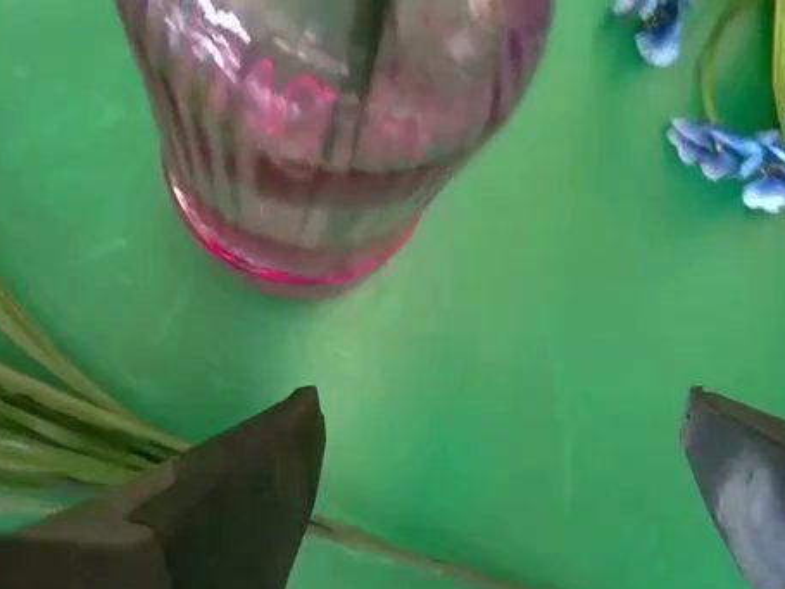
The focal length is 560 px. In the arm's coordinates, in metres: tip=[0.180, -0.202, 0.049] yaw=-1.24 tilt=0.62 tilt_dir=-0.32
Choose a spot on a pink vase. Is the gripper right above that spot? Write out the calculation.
Pink vase: pixel (328, 101)
Where the gripper would land: (418, 407)
Error right in the picture ≈ -0.042 m
Error up in the picture ≈ 0.039 m
Picture right, in the arm's axes = (cos(yaw), sin(yaw)) = (cos(-1.24), sin(-1.24)) = (0.325, -0.946)
Picture up, in the arm's axes = (-sin(yaw), cos(yaw)) = (0.946, 0.325)
Move = error right * picture right + error up * picture up = -0.042 * (0.325, -0.946) + 0.039 * (0.946, 0.325) = (0.023, 0.052) m
New position = tip + move = (0.180, -0.202) + (0.023, 0.052) = (0.203, -0.150) m
Length of the move = sqrt(0.023^2 + 0.052^2) = 0.057 m
Lined up (within 0.02 m)? 0.057 >= 0.02, so no
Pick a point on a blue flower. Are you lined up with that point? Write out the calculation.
Blue flower: pixel (727, 154)
Where the gripper would land: (418, 407)
Error right in the picture ≈ 0.116 m
Error up in the picture ≈ 0.090 m
Picture right, in the arm's axes = (cos(yaw), sin(yaw)) = (cos(-1.24), sin(-1.24)) = (0.325, -0.946)
Picture up, in the arm's axes = (-sin(yaw), cos(yaw)) = (0.946, 0.325)
Move = error right * picture right + error up * picture up = 0.116 * (0.325, -0.946) + 0.090 * (0.946, 0.325) = (0.123, -0.080) m
New position = tip + move = (0.180, -0.202) + (0.123, -0.080) = (0.303, -0.282) m
Length of the move = sqrt(0.123^2 + (-0.080)^2) = 0.147 m
Lined up (within 0.02 m)? 0.147 >= 0.02, so no
